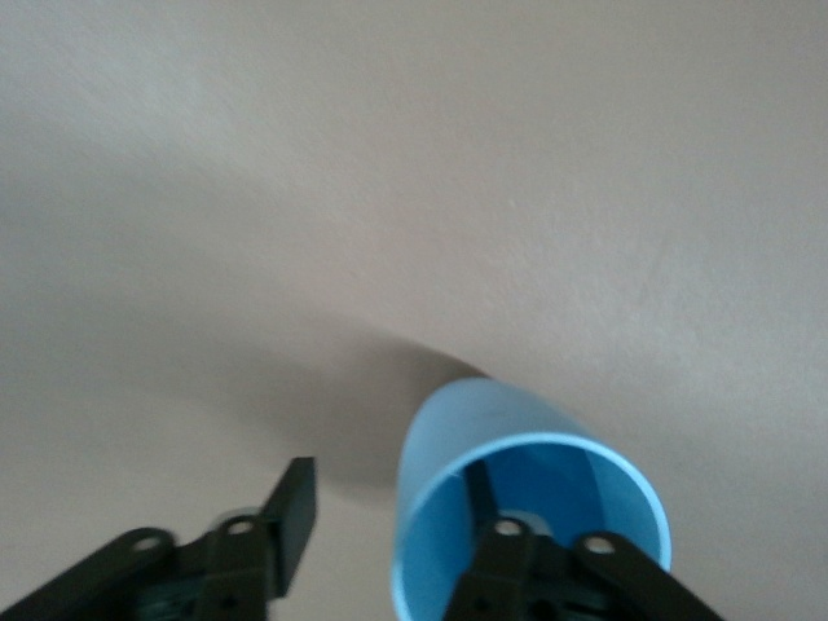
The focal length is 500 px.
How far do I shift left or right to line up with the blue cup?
Right by 2.4 inches
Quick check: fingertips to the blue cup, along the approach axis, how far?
0.8 inches
